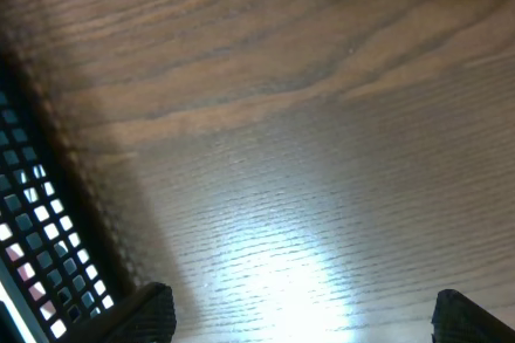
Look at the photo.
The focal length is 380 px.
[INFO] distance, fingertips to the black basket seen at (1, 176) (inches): 8.2
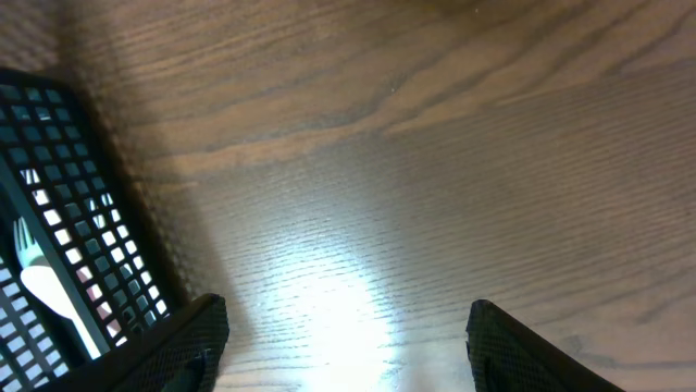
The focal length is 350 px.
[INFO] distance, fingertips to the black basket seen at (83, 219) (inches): 8.1
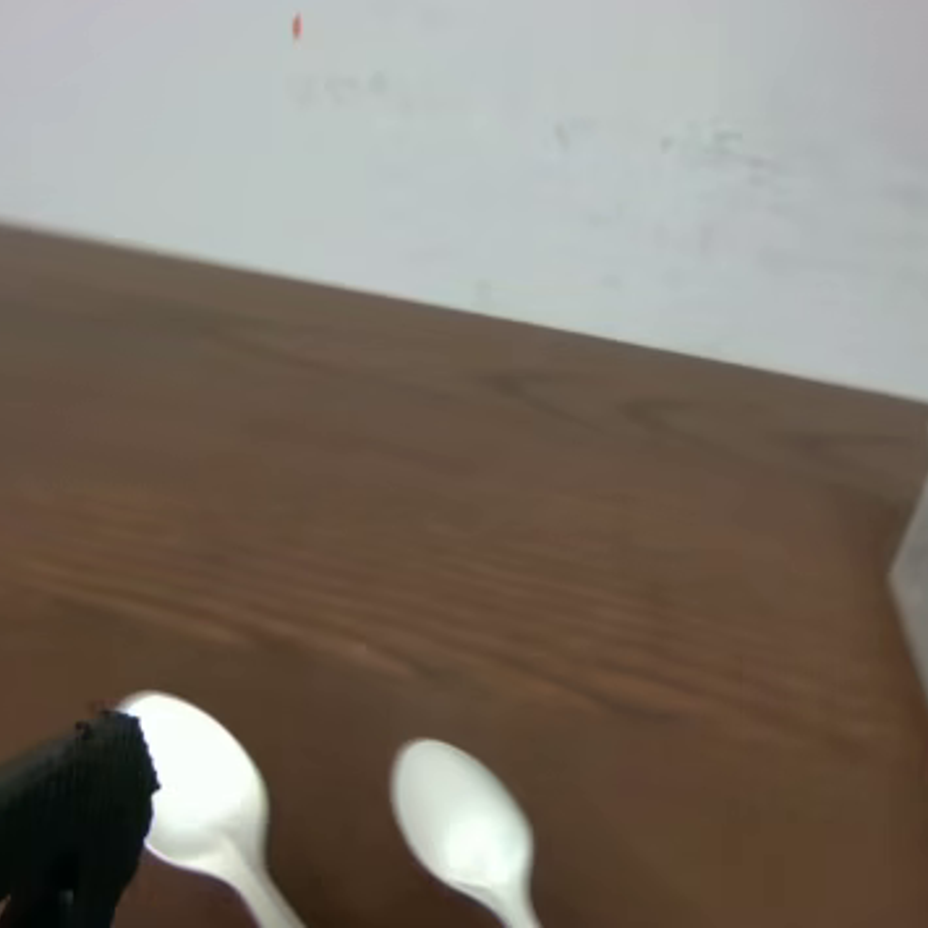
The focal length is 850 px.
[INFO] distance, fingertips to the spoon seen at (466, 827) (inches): 7.5
